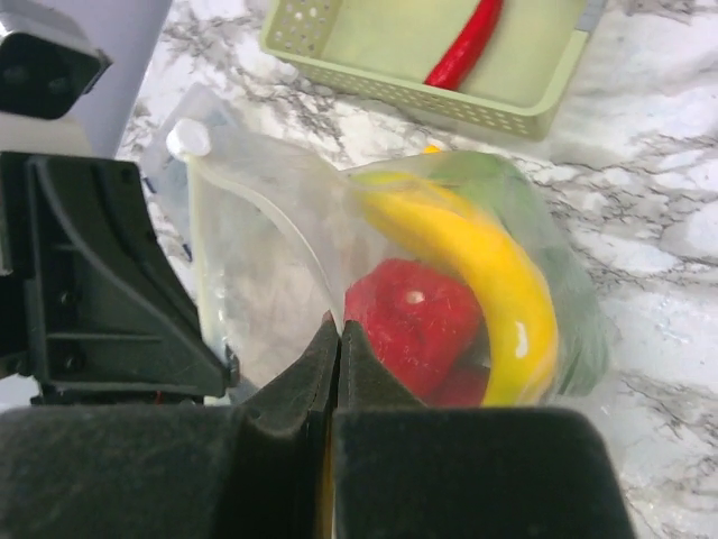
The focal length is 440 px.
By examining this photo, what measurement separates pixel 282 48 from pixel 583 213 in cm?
33.3

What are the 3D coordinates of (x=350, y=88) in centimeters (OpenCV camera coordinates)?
(-1.2, -19.1, 45.8)

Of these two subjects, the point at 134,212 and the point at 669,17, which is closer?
the point at 134,212

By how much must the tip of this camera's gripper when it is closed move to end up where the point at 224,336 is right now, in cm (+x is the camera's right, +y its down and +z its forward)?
(-5.4, 0.9, 4.5)

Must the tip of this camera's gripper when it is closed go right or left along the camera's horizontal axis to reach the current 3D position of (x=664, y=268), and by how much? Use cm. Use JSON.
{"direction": "right", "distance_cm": 24.2}

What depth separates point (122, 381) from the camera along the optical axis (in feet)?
0.643

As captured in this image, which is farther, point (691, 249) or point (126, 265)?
point (691, 249)

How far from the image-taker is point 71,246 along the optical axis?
191 millimetres

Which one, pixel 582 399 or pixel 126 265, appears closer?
pixel 126 265

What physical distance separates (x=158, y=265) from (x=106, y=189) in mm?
42

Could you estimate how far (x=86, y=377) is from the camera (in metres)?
0.197

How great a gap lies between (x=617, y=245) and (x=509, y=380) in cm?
20.4

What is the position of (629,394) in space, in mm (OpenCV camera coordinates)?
(211, 97, 343)

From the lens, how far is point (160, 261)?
0.210m

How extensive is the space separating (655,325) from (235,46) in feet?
1.826

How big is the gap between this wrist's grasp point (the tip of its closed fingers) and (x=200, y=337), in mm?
80

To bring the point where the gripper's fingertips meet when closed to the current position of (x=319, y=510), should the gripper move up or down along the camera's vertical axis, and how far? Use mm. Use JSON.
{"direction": "down", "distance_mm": 17}

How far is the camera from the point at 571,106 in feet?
1.238

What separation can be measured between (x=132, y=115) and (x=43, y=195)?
1.778 feet

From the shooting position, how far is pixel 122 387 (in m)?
0.195

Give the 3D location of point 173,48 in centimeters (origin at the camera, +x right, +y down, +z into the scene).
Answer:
(-26.5, -31.3, 61.2)

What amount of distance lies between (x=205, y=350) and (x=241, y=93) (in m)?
0.448

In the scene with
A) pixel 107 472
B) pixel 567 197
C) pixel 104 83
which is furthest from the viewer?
pixel 104 83

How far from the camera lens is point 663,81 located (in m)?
0.348

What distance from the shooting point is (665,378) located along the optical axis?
0.334m

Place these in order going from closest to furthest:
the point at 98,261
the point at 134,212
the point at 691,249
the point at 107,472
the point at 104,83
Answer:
the point at 107,472, the point at 98,261, the point at 134,212, the point at 691,249, the point at 104,83

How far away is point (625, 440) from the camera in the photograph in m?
0.343
